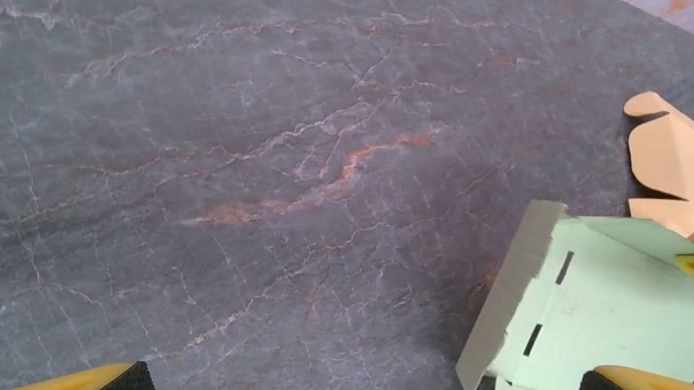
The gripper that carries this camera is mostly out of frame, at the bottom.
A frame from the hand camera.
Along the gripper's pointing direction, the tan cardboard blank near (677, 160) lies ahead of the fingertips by 320 millimetres.
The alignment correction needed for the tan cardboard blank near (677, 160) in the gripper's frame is 280 millimetres to the right and 55 millimetres down.
